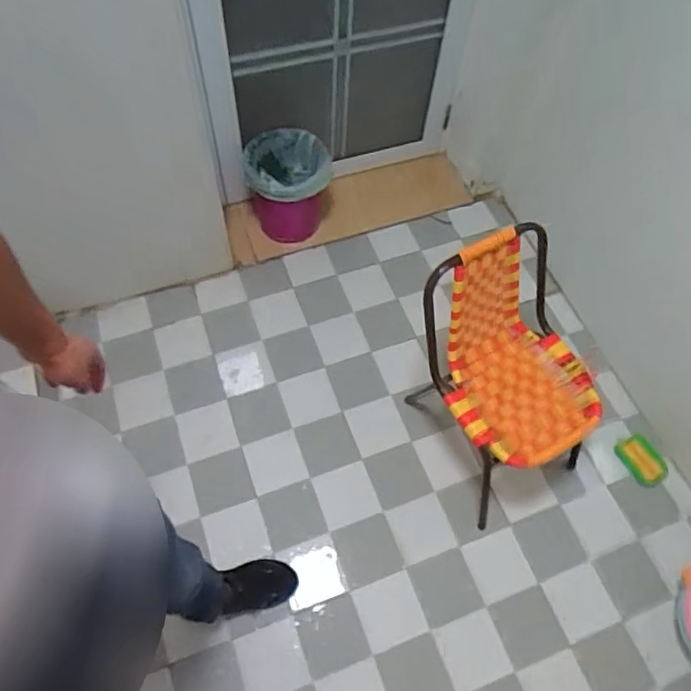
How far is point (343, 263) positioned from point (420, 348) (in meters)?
0.390

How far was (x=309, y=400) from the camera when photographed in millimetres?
1682

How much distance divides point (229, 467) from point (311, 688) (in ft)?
1.924

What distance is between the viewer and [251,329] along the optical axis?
1.782m

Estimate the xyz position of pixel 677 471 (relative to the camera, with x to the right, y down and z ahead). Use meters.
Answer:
(0.938, 0.356, 1.613)

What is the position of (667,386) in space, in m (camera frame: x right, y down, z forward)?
(0.950, 0.121, 1.684)

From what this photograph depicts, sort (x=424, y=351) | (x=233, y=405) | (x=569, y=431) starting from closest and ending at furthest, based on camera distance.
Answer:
(x=569, y=431)
(x=233, y=405)
(x=424, y=351)

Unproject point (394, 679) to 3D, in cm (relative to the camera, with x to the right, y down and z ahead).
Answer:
(11.7, 80.7, 137.8)

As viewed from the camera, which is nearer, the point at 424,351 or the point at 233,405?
the point at 233,405

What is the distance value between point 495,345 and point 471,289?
0.245 metres

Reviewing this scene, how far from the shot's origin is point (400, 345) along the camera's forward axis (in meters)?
1.765

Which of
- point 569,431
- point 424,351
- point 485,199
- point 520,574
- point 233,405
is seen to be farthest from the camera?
point 485,199

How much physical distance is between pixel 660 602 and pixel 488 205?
136.0cm

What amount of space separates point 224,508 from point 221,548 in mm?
110

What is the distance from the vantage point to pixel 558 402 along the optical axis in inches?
54.75

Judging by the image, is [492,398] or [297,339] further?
[297,339]

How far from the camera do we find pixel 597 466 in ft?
5.461

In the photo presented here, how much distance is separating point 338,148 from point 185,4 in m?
0.817

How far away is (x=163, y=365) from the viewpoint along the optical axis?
1.708m

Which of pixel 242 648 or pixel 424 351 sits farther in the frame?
pixel 424 351

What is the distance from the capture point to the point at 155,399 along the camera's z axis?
1.682m

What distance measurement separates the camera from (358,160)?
205.3 cm

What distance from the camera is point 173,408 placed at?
1.675m
